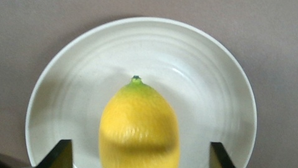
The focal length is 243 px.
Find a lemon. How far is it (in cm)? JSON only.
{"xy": [139, 138], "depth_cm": 16.1}
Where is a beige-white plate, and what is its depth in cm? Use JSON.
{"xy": [204, 72], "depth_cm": 21.4}
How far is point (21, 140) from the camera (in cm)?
22.1
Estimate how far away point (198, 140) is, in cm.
22.9
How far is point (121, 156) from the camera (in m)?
0.162
